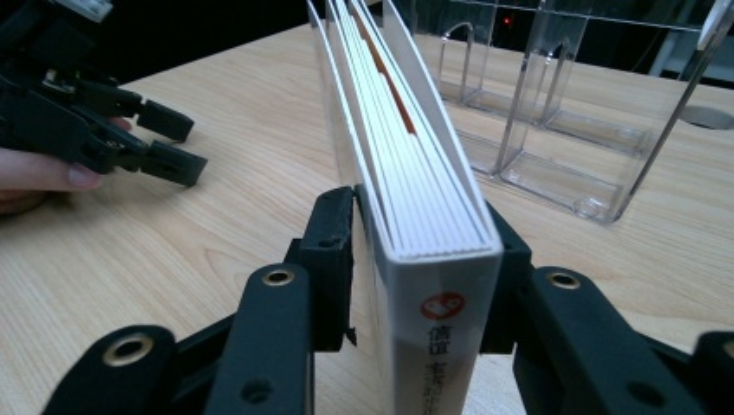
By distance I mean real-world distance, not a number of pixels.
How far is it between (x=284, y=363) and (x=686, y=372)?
63 mm

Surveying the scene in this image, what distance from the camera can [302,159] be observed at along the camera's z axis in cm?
30.6

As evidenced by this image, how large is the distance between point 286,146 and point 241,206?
8.3cm

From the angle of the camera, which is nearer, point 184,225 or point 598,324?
point 598,324

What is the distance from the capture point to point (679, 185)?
0.866 feet

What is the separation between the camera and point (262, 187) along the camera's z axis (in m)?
0.279

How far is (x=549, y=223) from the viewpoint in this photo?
0.783 feet

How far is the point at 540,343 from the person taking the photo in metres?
0.066

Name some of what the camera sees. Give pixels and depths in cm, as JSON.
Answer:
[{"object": "book", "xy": [407, 173], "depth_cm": 7.8}, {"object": "organizer", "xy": [556, 113], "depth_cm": 34.8}]

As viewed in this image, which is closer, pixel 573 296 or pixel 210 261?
pixel 573 296

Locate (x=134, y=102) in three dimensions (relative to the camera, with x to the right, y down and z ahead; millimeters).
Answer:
(-183, -82, 294)

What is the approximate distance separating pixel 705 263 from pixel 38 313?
36.4cm

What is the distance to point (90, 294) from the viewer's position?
0.206 metres

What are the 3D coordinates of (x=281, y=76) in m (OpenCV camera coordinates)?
(-0.102, -0.156, 0.450)

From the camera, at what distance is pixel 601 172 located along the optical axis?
27.9cm

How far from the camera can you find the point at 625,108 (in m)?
0.362

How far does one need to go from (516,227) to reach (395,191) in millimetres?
186

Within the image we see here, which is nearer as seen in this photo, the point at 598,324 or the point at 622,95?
the point at 598,324
